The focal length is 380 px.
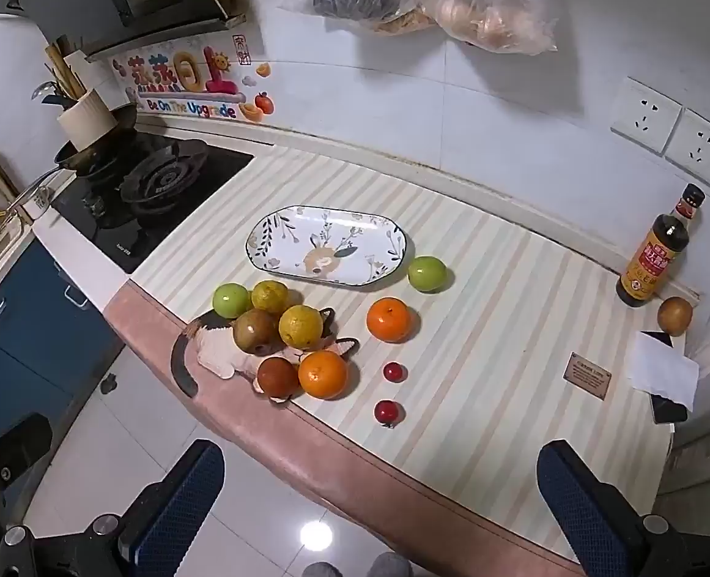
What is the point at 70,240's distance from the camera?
2.676 ft

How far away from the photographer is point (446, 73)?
524mm

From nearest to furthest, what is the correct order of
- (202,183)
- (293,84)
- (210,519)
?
(293,84) < (202,183) < (210,519)

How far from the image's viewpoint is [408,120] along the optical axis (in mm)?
642

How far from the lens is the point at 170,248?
717 millimetres

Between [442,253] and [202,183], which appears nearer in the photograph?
[442,253]

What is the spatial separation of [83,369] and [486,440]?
1635 millimetres

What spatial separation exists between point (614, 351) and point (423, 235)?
1.241 feet

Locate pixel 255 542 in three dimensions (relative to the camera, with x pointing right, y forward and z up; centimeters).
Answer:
(-34.7, 101.4, -82.1)

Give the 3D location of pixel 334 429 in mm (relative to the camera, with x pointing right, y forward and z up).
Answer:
(-29, 472, -184)

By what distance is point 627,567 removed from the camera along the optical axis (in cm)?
4.8

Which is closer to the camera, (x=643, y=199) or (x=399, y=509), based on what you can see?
(x=399, y=509)

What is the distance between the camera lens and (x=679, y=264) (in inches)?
18.61

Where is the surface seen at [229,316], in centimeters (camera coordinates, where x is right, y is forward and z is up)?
(-19.7, 57.0, -4.0)

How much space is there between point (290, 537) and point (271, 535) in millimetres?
66

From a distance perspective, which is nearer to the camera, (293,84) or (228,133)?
(293,84)

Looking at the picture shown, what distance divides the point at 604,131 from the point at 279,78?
63.9 centimetres

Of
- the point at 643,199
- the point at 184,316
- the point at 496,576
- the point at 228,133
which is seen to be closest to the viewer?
the point at 496,576

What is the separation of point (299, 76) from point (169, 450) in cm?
131.2

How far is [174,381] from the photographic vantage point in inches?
21.21

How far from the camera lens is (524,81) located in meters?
0.456

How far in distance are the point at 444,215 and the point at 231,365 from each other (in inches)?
17.82

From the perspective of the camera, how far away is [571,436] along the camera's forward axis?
42.2 cm
